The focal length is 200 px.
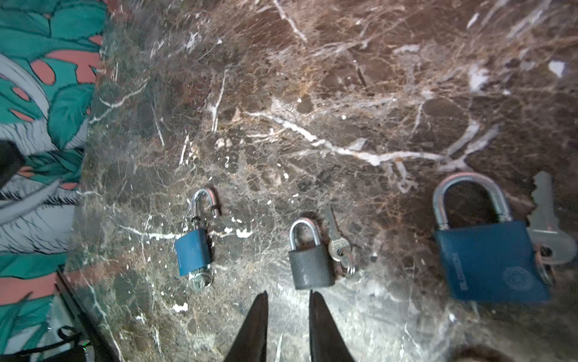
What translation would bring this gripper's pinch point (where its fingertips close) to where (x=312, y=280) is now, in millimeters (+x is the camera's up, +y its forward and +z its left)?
(-14, 56, -20)

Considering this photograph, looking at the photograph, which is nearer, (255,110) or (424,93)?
(424,93)

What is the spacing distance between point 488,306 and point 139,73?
0.521 metres

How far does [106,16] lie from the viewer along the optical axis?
48.7 cm

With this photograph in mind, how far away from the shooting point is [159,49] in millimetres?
335

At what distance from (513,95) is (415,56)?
0.058 metres

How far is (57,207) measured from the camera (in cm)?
51.1

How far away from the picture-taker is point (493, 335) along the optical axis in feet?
0.354

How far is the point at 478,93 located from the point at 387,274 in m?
0.118

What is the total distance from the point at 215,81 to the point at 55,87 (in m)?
0.524

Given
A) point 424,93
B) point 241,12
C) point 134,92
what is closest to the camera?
point 424,93

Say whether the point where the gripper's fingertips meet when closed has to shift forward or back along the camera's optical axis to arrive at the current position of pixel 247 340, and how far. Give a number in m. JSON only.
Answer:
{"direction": "back", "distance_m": 0.030}

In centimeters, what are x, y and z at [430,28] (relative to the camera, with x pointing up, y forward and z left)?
(9.9, 13.5, -9.6)

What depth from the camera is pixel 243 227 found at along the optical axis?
0.677ft

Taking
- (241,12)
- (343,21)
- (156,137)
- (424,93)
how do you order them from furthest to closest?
(156,137), (241,12), (343,21), (424,93)

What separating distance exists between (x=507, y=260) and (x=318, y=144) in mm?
127

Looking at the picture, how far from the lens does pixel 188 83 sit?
0.922 feet

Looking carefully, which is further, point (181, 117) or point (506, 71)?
point (181, 117)

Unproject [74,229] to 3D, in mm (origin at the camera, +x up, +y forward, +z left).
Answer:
(-93, 483, 508)

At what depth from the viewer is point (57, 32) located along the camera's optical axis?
47.1 centimetres

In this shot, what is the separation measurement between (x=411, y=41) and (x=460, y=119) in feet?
0.202

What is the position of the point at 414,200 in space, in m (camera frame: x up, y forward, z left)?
(-0.008, 0.132, -0.083)

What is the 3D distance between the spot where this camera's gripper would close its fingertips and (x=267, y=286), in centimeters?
9.9

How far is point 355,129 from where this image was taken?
156 mm

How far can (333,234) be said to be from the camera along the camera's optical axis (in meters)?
0.156

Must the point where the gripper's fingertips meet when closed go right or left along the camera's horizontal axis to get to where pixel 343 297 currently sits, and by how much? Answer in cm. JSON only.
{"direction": "right", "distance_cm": 4.3}

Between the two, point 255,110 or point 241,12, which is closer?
point 255,110
